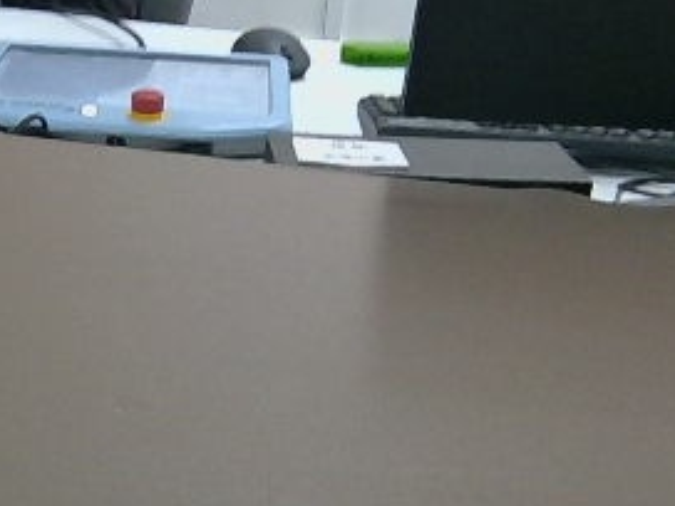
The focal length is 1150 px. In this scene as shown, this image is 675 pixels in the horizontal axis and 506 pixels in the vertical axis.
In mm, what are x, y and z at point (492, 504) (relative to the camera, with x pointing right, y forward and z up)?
(56, 421, -91)

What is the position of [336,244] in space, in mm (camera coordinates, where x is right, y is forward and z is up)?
(-1, 608, 5)

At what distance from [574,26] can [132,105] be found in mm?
397

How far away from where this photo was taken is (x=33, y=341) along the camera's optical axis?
483mm

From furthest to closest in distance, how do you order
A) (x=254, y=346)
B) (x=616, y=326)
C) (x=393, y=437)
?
(x=616, y=326)
(x=254, y=346)
(x=393, y=437)

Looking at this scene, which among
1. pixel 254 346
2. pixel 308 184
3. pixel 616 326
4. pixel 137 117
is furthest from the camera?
pixel 137 117

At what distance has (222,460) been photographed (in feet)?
1.388

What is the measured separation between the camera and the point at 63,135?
3.096ft

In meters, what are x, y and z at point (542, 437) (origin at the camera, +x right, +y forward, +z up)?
(0.081, 0.465, -0.074)

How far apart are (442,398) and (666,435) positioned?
0.090 m

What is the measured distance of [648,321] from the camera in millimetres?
569

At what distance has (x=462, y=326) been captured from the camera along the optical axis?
0.541 m

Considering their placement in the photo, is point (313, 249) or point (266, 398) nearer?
point (266, 398)

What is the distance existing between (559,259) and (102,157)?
0.895 ft

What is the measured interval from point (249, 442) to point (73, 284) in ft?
0.476

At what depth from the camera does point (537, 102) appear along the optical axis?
2.392 feet

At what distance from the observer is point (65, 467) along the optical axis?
408 mm

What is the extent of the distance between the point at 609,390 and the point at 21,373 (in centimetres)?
25.0

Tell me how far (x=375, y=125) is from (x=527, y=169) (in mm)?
227

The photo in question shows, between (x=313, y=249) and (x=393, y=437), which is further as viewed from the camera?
(x=313, y=249)

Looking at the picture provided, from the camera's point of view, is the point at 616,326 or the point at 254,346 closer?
the point at 254,346

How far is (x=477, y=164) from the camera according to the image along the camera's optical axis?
0.839 meters

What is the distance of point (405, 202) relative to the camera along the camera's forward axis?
2.204 feet
